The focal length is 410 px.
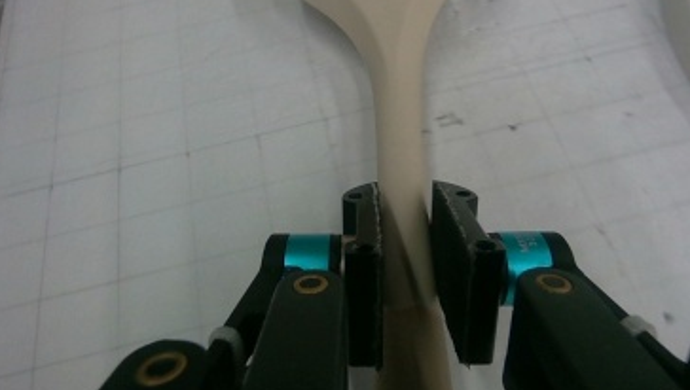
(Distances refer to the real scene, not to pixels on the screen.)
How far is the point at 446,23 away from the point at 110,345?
6.07 inches

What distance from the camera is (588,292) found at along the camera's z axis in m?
0.062

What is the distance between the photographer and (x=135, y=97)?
0.156 metres

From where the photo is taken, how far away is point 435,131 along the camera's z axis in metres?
0.136

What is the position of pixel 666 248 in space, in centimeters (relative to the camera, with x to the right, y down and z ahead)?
(9.1, 1.5, 11.1)

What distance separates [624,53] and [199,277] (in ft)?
0.526

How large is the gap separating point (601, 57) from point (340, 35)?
94 mm

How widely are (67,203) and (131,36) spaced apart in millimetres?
73

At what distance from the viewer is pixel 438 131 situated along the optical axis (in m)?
0.135

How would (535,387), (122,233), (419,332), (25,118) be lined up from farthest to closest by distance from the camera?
(25,118), (122,233), (419,332), (535,387)

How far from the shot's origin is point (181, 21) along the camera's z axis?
170 millimetres

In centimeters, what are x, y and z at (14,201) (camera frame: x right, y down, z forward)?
(-11.0, 0.2, 14.2)

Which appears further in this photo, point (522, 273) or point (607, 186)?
point (607, 186)

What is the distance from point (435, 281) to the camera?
90mm

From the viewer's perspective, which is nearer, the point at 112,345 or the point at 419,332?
the point at 419,332

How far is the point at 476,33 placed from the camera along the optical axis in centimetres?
15.2

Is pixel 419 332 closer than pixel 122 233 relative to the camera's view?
Yes

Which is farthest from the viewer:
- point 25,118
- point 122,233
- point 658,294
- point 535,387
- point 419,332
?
point 25,118

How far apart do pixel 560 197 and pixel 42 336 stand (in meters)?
0.157

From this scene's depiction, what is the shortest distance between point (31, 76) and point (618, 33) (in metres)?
0.222

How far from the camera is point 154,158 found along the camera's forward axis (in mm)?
143

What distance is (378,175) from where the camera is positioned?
0.335 feet

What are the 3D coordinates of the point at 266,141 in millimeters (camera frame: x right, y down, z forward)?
(-26, -18, 141)
